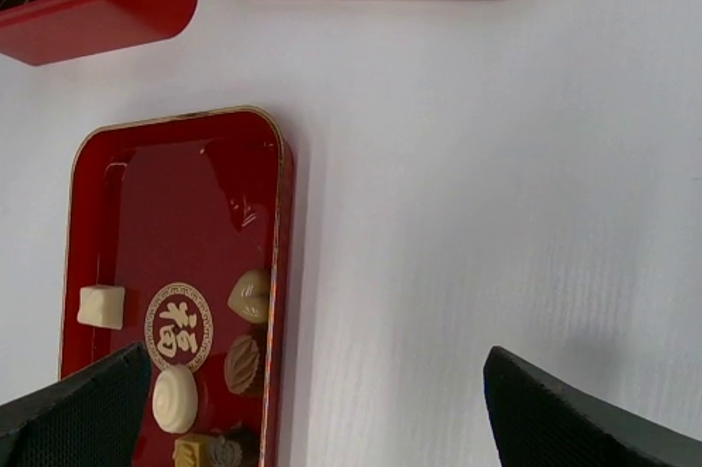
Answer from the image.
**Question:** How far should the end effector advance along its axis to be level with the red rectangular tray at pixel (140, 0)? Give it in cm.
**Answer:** The red rectangular tray at pixel (140, 0): 23.9 cm.

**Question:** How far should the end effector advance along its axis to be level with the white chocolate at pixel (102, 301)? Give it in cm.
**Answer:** The white chocolate at pixel (102, 301): 13.1 cm.

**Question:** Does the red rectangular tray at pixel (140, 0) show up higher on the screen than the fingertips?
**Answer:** Yes.

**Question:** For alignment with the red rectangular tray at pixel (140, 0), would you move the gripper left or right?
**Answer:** Confirmed: left.

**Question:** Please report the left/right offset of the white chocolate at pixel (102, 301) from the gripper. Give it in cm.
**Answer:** I'd say 13.5 cm to the left.

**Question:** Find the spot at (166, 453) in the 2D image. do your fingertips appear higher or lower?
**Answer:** The fingertips are higher in the 2D image.

